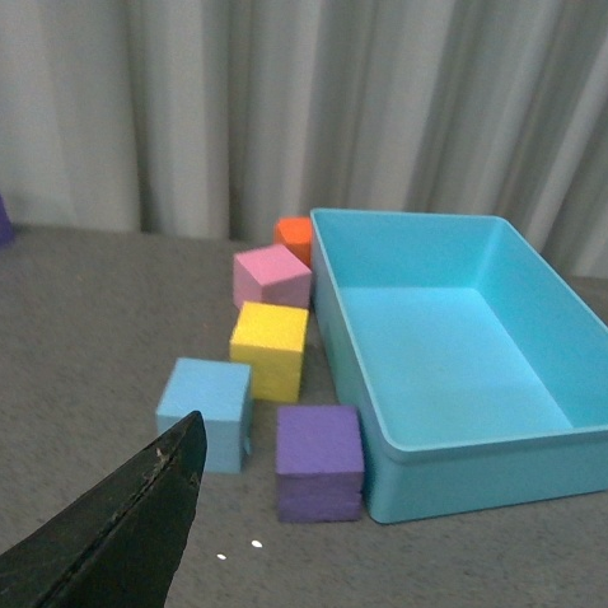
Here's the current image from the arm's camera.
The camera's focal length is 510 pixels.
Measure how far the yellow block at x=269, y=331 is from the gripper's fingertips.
339 millimeters
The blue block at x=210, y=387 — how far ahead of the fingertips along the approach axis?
219 millimeters
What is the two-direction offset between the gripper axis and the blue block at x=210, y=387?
left 120 millimeters, then down 166 millimeters
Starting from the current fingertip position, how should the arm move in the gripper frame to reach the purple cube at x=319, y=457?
left 36 millimeters, then down 183 millimeters, then forward 167 millimeters
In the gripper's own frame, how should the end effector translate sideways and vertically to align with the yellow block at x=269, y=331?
left 87 millimeters, then down 159 millimeters
